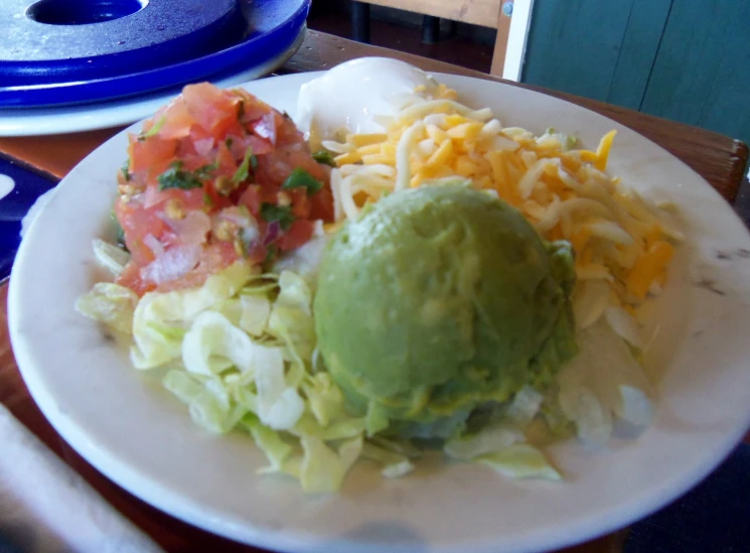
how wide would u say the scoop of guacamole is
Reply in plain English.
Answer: Looks like 61 millimetres.
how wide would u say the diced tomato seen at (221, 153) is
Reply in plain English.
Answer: Looks like 57 millimetres.
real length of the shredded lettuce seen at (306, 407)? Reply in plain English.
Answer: That's around 142 millimetres.
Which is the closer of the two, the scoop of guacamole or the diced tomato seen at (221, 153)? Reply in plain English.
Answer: Should be the scoop of guacamole.
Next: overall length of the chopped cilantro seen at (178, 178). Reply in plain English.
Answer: My estimate is 12 millimetres.
